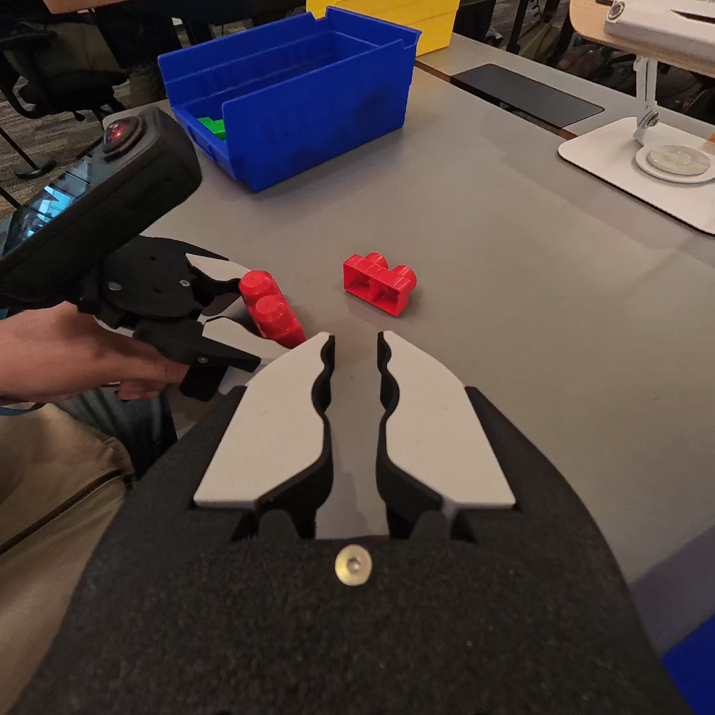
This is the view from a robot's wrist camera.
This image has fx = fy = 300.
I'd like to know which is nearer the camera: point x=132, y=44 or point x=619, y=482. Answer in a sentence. That would be point x=619, y=482.
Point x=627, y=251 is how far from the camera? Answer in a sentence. I'd estimate 30.5 cm.
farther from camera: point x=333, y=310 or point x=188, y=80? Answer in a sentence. Point x=188, y=80 is the farther one.
